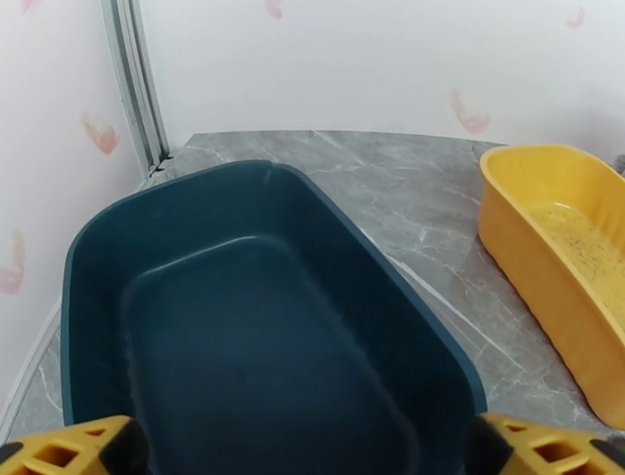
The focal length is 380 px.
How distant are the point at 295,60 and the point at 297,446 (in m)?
0.383

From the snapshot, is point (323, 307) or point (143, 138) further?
point (143, 138)

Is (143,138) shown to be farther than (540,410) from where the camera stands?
Yes

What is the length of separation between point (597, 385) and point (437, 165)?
0.276m

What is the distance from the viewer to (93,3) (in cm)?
30.1

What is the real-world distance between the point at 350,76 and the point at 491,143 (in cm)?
19.0

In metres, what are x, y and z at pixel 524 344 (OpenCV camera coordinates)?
(0.138, 0.067, 0.206)

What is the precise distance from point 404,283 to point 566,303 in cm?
10.7

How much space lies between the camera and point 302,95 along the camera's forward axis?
0.422 meters

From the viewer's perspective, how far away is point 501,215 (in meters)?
0.232

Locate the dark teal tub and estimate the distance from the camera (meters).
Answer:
(93, 235), 0.221 meters

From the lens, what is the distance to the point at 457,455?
4.62 inches

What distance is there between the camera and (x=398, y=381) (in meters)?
0.181

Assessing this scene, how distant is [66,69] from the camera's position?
0.963 feet

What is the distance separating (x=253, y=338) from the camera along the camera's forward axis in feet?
0.729

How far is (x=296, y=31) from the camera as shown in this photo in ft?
1.223

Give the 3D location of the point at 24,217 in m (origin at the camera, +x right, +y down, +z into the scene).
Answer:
(-0.267, -0.022, 0.268)

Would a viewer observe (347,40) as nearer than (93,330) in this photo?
No
